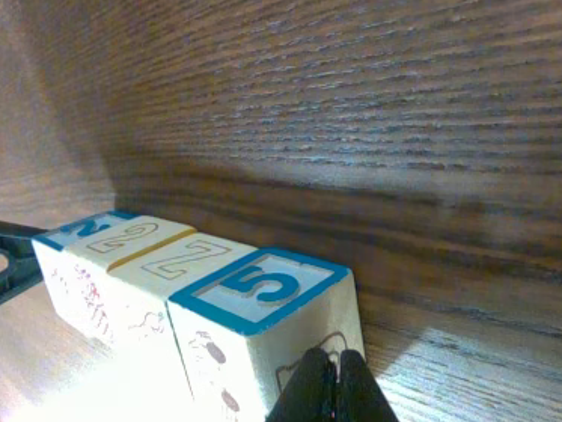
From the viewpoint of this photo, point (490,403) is 0.091 m away.
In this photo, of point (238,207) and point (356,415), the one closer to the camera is point (356,415).
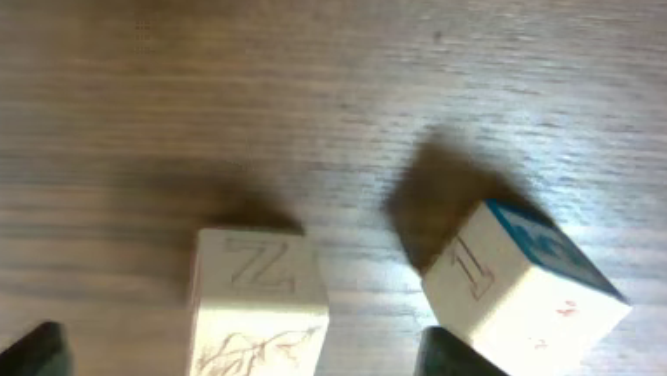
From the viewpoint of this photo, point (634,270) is 0.187 m away.
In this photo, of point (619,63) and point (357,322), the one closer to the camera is point (619,63).
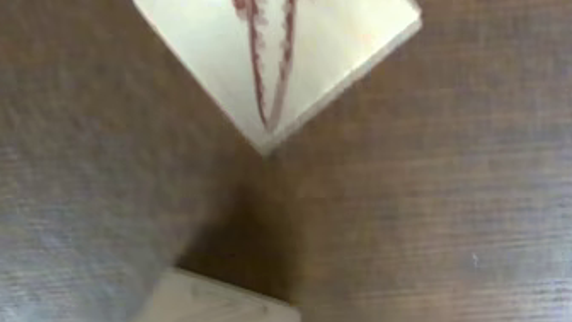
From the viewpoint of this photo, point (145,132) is 0.115 m away.
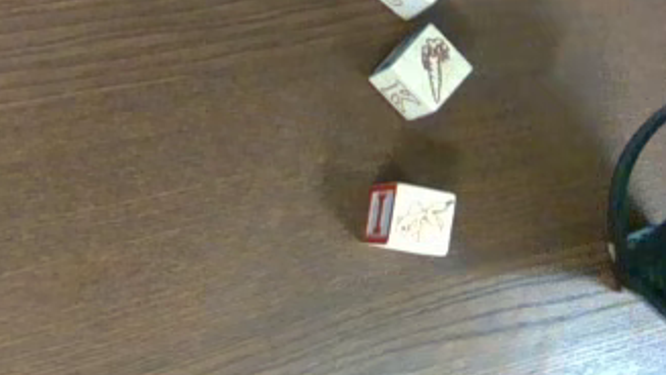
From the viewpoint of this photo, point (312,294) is 0.332 m away.
